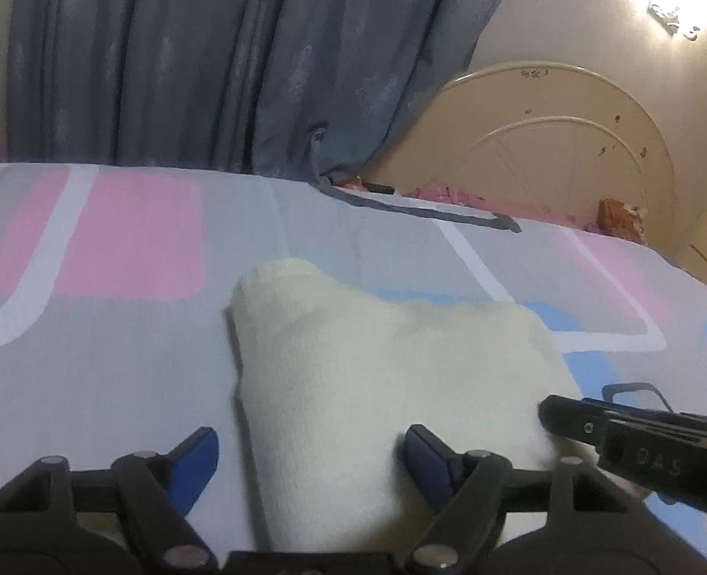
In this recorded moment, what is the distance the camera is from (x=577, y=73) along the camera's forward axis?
4.059ft

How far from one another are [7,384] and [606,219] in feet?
6.423

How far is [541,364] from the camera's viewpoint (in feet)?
0.741

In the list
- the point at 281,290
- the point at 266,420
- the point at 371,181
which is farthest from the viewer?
the point at 371,181

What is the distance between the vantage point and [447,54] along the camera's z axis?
1.027 meters

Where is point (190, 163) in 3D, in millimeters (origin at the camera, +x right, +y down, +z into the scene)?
(-464, -372, 1133)

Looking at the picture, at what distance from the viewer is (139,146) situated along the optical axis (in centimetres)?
103.0

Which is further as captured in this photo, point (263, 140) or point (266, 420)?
point (263, 140)

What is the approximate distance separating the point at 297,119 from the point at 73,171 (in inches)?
33.72

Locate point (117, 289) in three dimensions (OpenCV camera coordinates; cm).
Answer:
(-13.2, -0.1, 21.3)

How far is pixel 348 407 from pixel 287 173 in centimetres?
107.3

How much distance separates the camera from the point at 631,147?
4.794 ft

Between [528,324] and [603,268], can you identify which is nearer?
[528,324]

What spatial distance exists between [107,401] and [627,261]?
61.8cm

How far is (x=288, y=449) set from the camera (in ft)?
0.450

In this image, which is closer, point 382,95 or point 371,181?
point 382,95

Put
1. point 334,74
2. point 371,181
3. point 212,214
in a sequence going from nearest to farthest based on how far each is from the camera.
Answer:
point 212,214 < point 334,74 < point 371,181

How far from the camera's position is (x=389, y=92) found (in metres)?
1.088

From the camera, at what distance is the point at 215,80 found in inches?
40.09

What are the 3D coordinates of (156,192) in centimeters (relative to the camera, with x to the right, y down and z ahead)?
(-15.7, -8.1, 31.1)

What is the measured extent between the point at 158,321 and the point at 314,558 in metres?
0.177

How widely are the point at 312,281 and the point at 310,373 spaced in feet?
0.182

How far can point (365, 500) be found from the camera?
124mm
